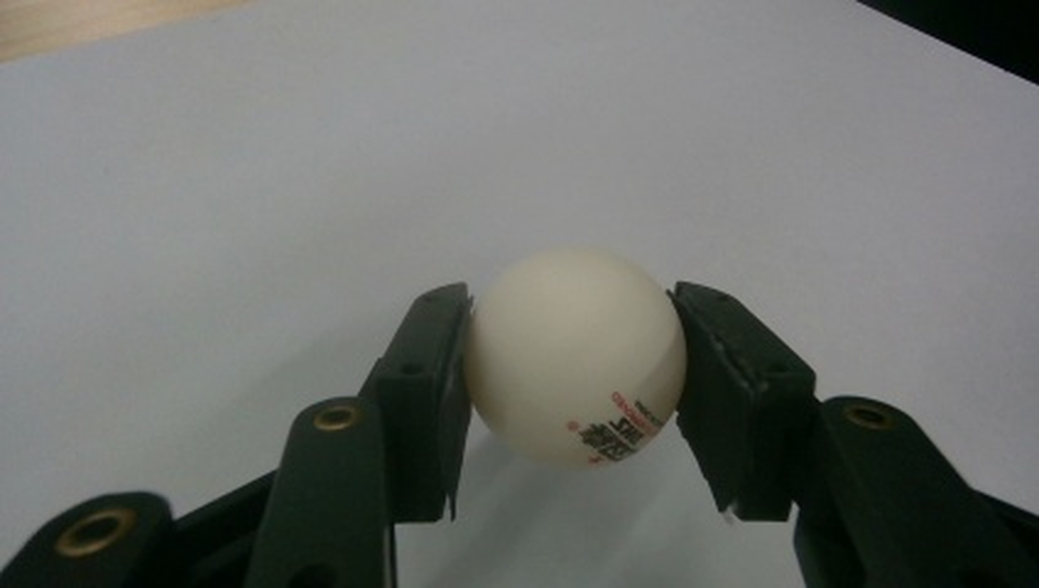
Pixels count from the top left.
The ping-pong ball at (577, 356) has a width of 32 millimetres.
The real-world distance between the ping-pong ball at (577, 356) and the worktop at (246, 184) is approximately 150 millimetres.
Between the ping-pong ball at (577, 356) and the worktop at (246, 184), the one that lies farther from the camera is the worktop.
